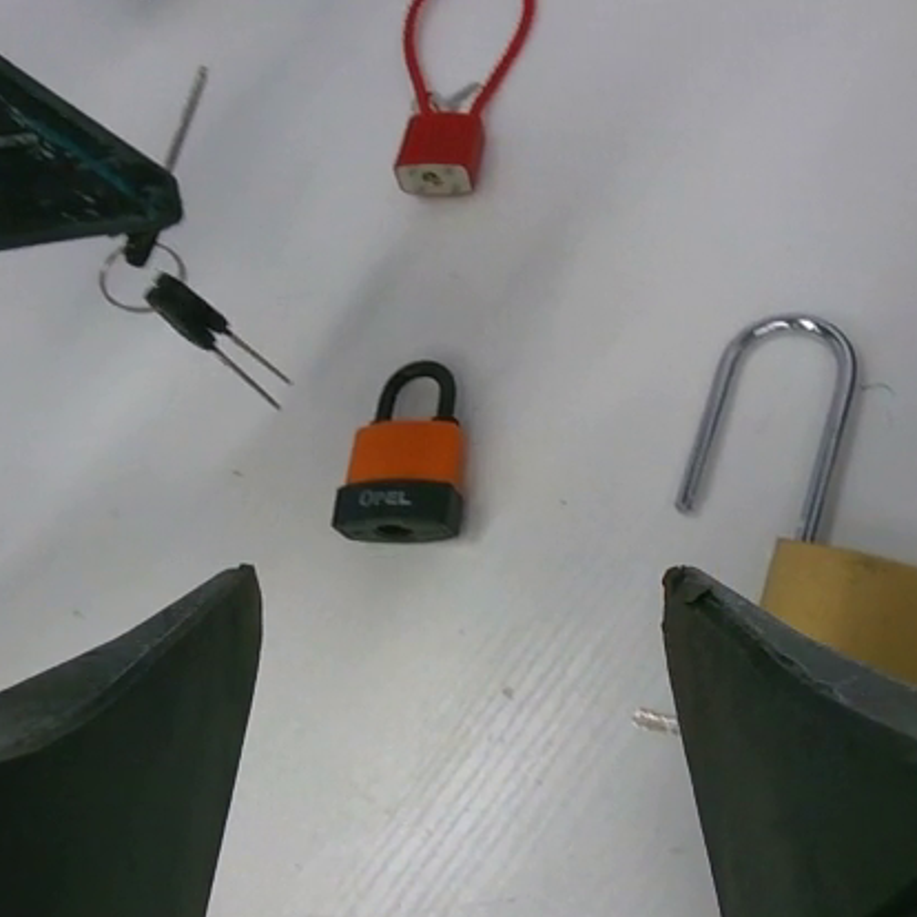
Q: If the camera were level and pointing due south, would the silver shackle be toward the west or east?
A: west
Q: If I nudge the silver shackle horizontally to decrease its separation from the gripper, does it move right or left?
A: left
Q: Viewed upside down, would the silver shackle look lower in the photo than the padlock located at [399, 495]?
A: yes
